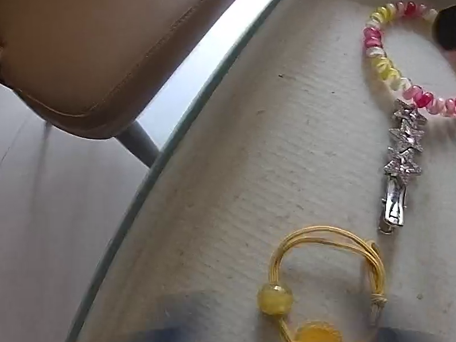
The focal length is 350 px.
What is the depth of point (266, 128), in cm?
15.3
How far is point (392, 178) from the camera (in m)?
0.144
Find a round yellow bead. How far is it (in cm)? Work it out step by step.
Pixel: (275, 299)
Edges: (257, 297), (292, 301)
Size in pixels = √((292 − 257)² + (301 − 297)²) = 35 px
Actual size ≈ 1.3 cm
Distance from the camera = focal length × actual size / size in pixels = 350 × 1.3 / 35 = 13.0 cm
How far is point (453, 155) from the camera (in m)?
0.151
